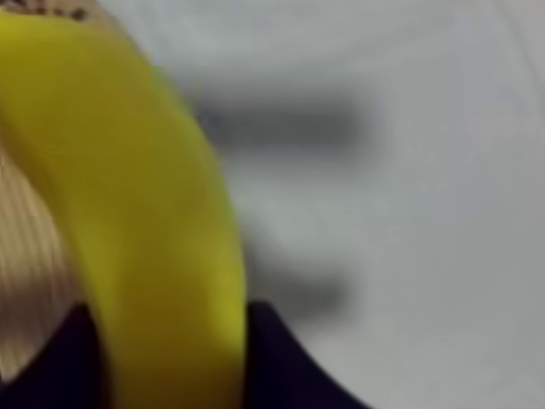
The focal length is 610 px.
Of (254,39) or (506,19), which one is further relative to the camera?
(506,19)

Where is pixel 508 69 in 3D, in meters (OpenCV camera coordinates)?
(0.137, -0.076, 0.326)

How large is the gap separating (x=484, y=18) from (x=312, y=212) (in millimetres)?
156

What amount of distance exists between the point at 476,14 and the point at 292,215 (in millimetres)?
162

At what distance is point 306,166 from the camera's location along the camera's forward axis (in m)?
0.29

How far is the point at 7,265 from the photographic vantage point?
244mm

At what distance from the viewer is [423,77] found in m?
0.31

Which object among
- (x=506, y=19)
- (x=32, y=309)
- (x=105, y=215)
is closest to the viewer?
(x=105, y=215)

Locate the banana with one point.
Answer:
[105,151]

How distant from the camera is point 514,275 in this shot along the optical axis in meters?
0.32

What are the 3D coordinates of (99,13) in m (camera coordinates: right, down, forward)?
(-0.076, -0.086, 0.256)

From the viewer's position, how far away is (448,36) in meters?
0.32

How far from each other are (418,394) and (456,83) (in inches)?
6.43

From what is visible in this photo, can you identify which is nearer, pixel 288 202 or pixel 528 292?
pixel 288 202

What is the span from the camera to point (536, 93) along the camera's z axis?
0.33 meters

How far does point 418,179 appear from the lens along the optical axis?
30.4 centimetres

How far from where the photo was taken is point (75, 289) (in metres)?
0.25

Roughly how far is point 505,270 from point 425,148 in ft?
0.27
